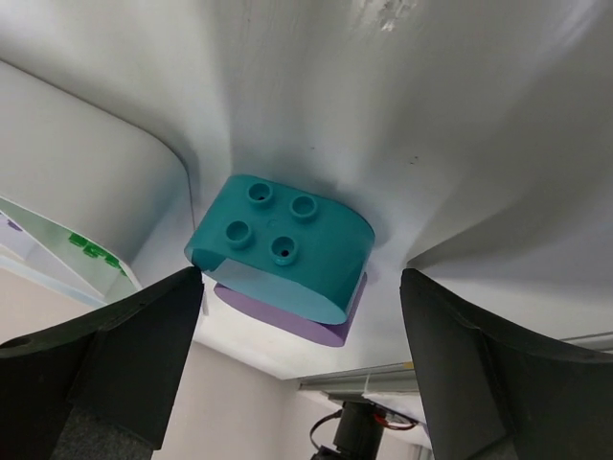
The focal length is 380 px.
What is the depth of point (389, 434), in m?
0.77
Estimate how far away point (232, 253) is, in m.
0.12
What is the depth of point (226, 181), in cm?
13.8
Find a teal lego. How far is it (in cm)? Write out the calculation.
Location: (290, 248)
Opposite edges: (205, 216), (361, 275)
Size in the image = √((361 − 205)² + (275 − 216)²) = 167 px
Physical size ≈ 5.7 cm
Depth = focal length × physical size / size in the image = 380 × 5.7 / 167 = 13.0 cm
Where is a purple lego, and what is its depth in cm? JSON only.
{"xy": [327, 334], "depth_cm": 15.8}
